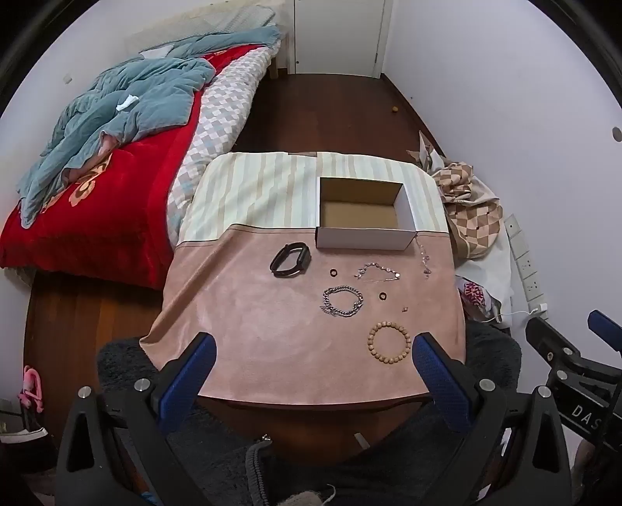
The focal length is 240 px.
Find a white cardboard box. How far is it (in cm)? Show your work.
Position in the image: (359, 213)
Edge pixels: (316, 212), (413, 215)
Span in pixels = √((413 - 316)² + (215 - 212)²) = 97 px
Real span ≈ 19.4 cm
Depth = focal length · real span / span in pixels = 240 · 19.4 / 97 = 48.0 cm
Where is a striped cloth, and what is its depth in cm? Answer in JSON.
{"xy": [264, 190], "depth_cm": 49.9}
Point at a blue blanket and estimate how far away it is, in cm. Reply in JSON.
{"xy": [165, 85], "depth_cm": 55.0}
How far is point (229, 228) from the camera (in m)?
0.432
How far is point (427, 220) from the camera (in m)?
0.487
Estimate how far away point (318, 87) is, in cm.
164.5
